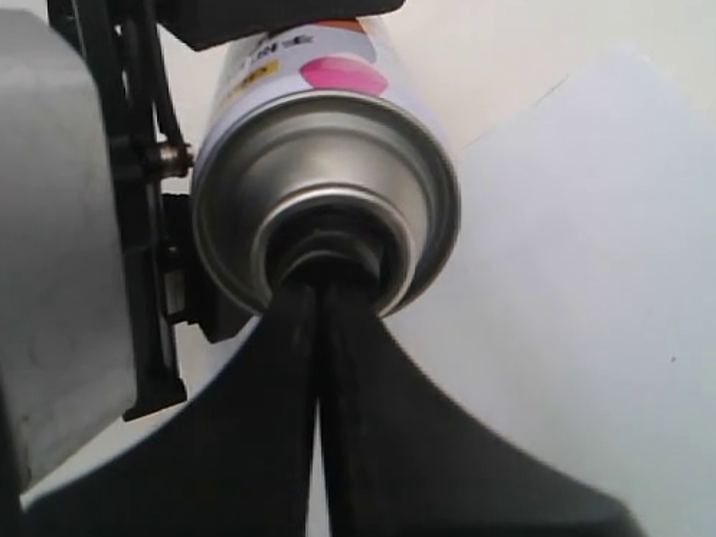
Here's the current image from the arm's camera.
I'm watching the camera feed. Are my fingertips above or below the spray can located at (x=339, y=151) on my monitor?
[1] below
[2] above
1
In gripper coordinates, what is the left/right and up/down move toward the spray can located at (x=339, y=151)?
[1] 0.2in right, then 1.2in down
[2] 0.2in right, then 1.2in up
2
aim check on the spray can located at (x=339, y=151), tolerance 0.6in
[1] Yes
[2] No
2
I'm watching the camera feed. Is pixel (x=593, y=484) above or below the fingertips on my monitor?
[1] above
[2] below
2
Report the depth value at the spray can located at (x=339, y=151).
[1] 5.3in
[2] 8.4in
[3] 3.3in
1
